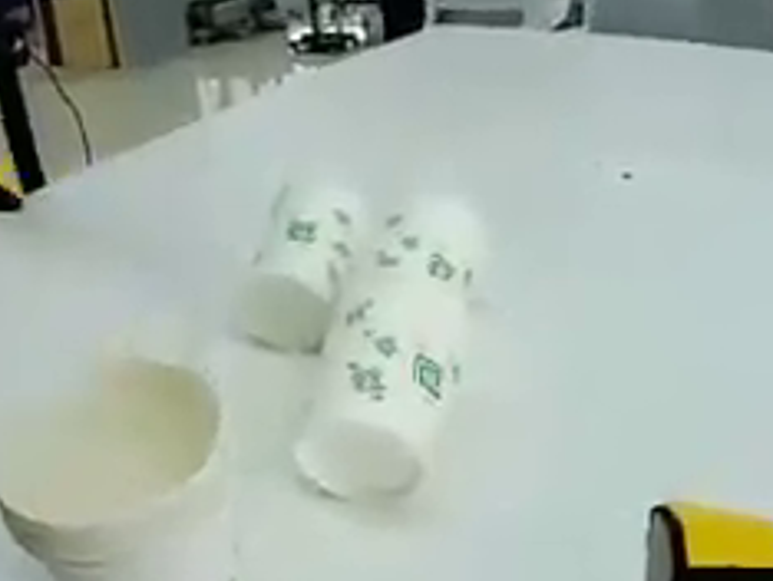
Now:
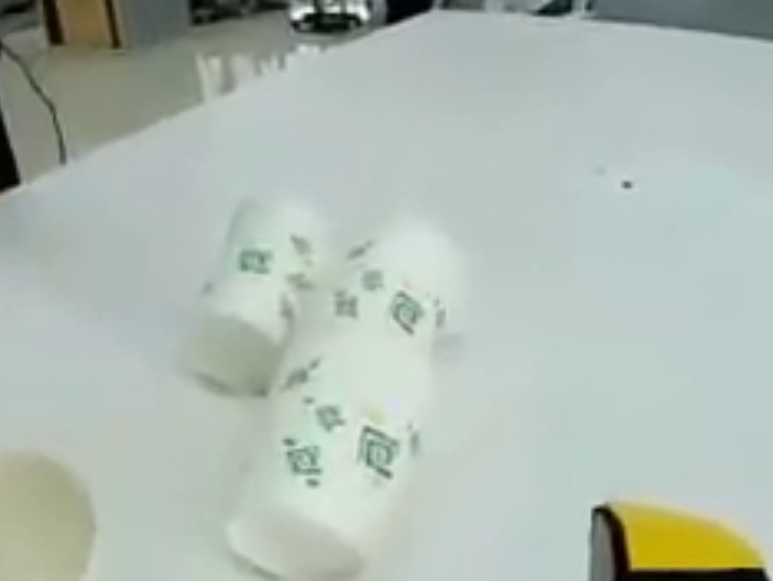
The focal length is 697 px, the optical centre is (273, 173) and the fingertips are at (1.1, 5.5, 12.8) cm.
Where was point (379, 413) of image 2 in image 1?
[427, 344]
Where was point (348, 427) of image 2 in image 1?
[402, 354]
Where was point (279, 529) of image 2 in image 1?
[348, 444]
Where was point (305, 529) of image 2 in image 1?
[376, 438]
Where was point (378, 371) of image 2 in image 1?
[424, 306]
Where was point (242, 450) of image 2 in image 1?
[298, 395]
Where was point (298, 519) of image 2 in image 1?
[369, 430]
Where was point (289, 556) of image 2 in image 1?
[353, 473]
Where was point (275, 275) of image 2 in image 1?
[321, 243]
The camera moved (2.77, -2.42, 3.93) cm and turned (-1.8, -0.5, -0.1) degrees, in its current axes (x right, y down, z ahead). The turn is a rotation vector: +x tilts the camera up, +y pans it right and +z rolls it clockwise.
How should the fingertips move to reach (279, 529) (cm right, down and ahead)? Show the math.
Same point in image 1: (348, 444)
Lens distortion: too large to triangulate
Depth ≈ 20.9 cm
Right of the camera ≈ 0.2 cm
Down from the camera ≈ 11.8 cm
From the fingertips = (right, down, depth) - fingertips = (0.2, 11.8, 20.9) - (1.1, 5.5, 12.8) = (-0.9, 6.3, 8.1) cm
Between the fingers? no
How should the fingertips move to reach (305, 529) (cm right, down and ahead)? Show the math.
Same point in image 1: (376, 438)
Lens distortion: too large to triangulate
Depth ≈ 20.4 cm
Right of the camera ≈ 1.1 cm
Down from the camera ≈ 11.5 cm
From the fingertips = (right, down, depth) - fingertips = (1.1, 11.5, 20.4) - (1.1, 5.5, 12.8) = (0.0, 6.0, 7.6) cm
Between the fingers? no
